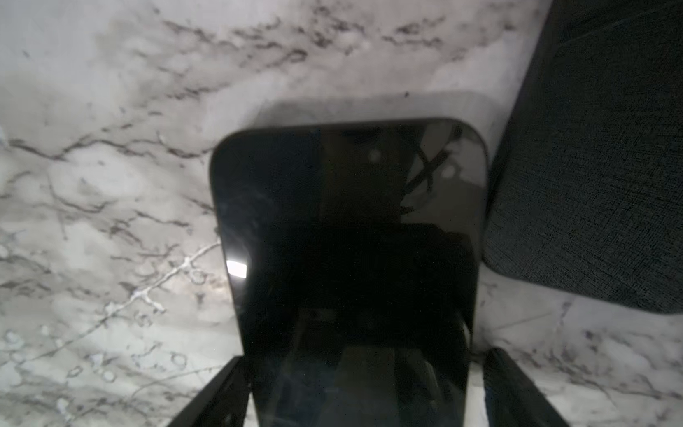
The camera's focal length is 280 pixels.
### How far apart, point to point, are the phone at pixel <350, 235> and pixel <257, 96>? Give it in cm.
4.3

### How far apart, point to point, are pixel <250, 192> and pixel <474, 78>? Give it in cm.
6.5

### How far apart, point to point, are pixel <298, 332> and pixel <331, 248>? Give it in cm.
2.8

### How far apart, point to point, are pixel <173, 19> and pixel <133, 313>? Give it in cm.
8.7

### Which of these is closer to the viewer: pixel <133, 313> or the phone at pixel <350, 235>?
phone at pixel <350, 235>

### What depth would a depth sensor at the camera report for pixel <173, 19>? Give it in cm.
7.1

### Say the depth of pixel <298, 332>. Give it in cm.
8.3

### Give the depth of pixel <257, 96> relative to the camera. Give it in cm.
7.5

